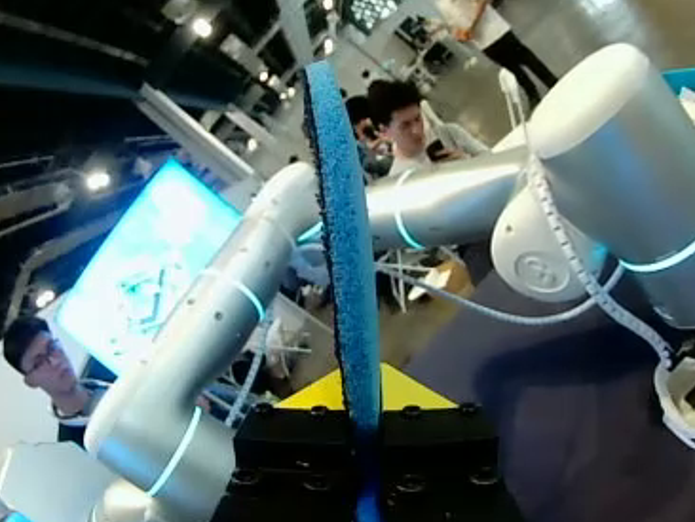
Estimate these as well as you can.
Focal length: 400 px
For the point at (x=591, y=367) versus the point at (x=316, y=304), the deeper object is the point at (x=316, y=304).
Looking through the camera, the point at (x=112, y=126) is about 6.21 m away.
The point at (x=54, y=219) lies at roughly 5.92 m from the camera.
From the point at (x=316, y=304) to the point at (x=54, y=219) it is 5.24 m.
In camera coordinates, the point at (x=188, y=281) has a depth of 1.81 m.
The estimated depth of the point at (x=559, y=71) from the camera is 3.17 m.
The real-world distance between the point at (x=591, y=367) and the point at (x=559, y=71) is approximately 3.69 m.
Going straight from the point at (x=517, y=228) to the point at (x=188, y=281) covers 1.78 m.
